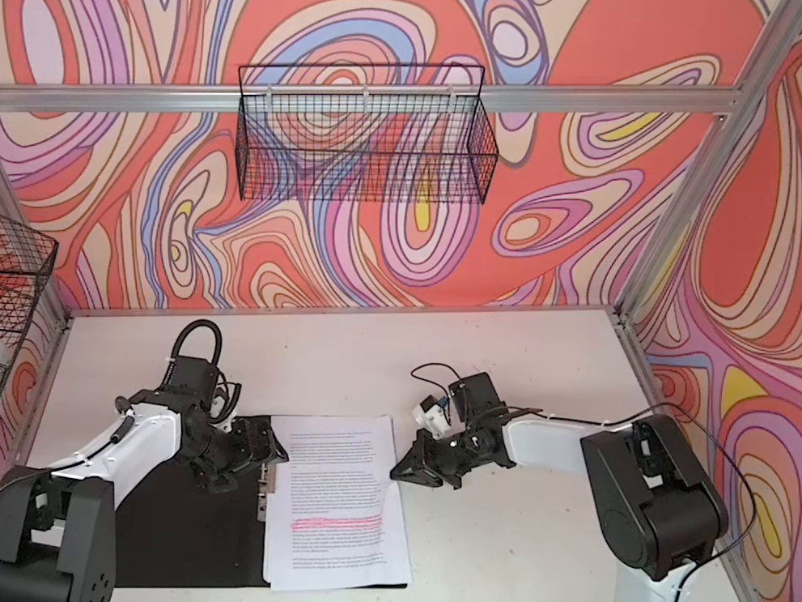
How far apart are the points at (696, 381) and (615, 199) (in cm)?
35.9
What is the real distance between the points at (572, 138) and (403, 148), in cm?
28.6
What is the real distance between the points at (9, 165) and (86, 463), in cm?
72.1
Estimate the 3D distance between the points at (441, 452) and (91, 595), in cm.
55.1
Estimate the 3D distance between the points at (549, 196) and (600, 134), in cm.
12.7
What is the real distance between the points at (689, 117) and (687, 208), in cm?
17.0
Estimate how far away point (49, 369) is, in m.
1.197
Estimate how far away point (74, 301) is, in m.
1.251
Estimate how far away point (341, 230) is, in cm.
114.4
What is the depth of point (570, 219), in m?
1.132
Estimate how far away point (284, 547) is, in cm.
90.2
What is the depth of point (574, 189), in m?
1.073
